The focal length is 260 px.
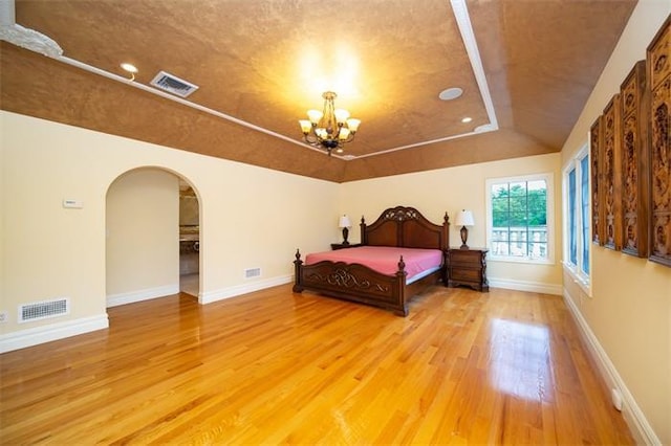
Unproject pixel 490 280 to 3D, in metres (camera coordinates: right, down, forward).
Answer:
(2.97, 1.10, 5.04)

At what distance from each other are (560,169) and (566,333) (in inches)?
112

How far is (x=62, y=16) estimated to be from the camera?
1.88 metres

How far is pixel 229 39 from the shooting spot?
208cm

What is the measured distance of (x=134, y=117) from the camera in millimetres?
3180

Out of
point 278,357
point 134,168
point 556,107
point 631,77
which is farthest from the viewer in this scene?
point 134,168

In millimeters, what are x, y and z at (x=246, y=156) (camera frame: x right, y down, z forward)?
(-1558, -1171, 4621)

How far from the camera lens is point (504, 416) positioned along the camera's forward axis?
66.3 inches

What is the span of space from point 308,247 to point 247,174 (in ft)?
7.21

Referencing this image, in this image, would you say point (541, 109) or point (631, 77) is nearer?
point (631, 77)

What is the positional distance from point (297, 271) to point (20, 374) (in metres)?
3.25

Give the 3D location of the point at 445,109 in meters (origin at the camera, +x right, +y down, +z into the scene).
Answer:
(1.41, -1.46, 3.38)

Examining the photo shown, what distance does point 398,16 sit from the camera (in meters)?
1.85

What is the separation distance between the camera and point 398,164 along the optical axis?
18.7 feet

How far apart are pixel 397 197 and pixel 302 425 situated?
509cm

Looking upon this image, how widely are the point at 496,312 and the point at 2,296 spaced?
5622 millimetres

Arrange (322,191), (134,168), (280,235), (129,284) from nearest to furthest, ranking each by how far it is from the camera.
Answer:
(134,168)
(129,284)
(280,235)
(322,191)

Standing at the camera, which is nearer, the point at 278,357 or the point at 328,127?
the point at 278,357

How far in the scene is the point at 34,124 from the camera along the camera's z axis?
2771 millimetres

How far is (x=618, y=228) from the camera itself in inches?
68.6

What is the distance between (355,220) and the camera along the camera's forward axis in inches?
268

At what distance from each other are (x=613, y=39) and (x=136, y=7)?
328cm
